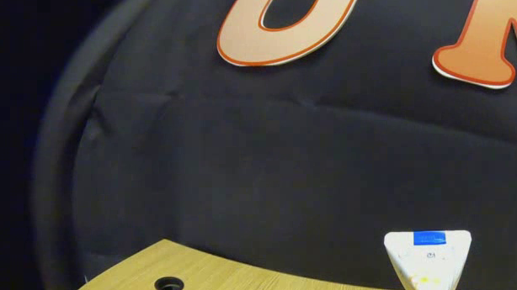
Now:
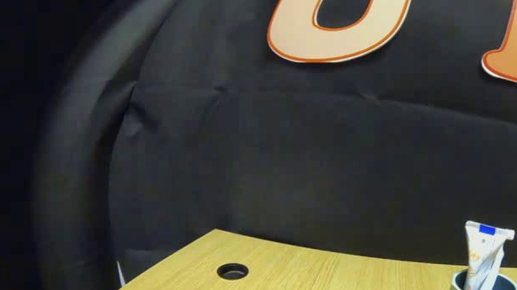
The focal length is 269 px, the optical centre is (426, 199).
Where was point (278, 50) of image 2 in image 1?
[224, 54]
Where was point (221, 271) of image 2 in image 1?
[158, 284]
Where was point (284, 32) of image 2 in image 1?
[232, 34]
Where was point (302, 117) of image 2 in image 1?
[242, 125]
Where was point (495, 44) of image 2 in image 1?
[451, 39]
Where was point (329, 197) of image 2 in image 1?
[267, 213]
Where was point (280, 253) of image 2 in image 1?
[220, 269]
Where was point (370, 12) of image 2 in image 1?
[314, 9]
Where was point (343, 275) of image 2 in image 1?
out of view
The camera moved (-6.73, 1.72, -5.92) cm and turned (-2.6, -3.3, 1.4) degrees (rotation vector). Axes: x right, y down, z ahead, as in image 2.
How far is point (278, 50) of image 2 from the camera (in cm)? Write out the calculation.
Match in image 1: (224, 54)
Lens distortion: too large to triangulate
Estimated depth ≈ 37.4 cm
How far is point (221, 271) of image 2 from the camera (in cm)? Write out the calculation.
Match in image 1: (158, 284)
Lens distortion: too large to triangulate
Estimated depth ≈ 35.0 cm
